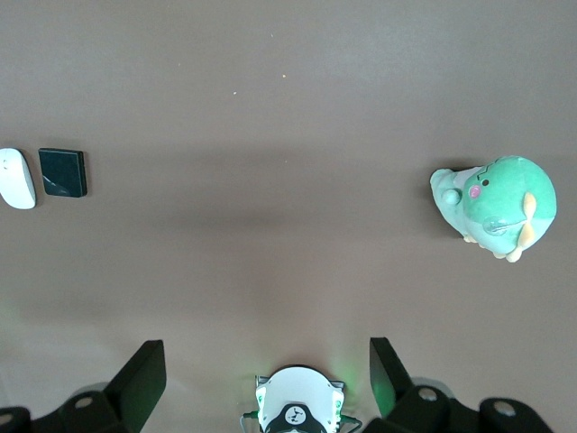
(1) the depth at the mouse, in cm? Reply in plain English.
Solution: Somewhere near 62.4 cm.
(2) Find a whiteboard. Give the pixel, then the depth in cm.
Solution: I don't see any whiteboard in this image.
